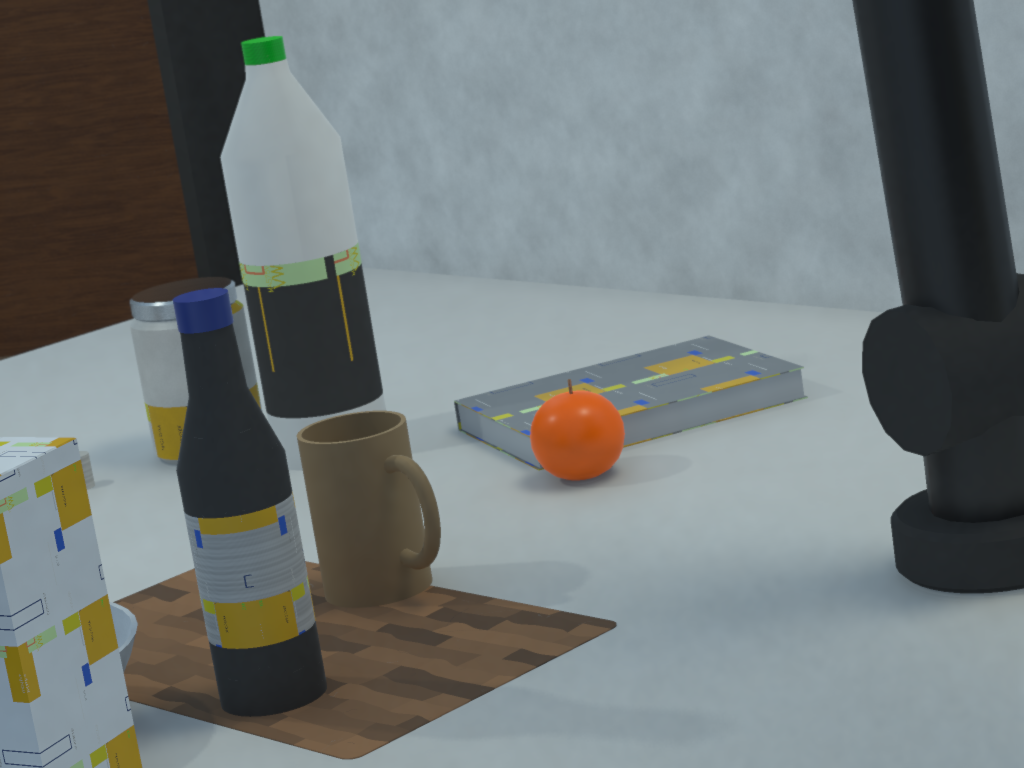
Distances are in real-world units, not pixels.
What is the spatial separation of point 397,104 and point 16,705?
1.319 m

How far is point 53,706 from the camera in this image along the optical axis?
47.49 inches

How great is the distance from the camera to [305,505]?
1.765 meters

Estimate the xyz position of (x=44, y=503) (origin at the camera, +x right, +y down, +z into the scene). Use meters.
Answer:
(-0.222, 0.057, 1.201)

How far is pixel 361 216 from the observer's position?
253.1cm

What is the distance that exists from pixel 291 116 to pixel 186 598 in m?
0.385

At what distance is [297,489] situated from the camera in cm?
180.7

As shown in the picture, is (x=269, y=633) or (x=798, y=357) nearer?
(x=269, y=633)

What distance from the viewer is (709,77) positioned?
2.123 meters

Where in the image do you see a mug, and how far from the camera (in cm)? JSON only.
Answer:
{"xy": [369, 509], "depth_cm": 151.7}

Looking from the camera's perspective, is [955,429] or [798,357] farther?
[798,357]

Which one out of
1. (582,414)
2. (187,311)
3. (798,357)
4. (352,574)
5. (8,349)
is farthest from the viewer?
(8,349)

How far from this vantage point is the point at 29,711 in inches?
46.96

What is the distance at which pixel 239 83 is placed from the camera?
9.398 ft

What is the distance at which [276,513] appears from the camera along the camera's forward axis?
1363 millimetres

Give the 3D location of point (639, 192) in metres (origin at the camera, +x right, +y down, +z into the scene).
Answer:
(0.112, -0.169, 2.224)

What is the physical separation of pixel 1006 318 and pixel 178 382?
72.5cm

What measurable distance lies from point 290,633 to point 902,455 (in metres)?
0.487
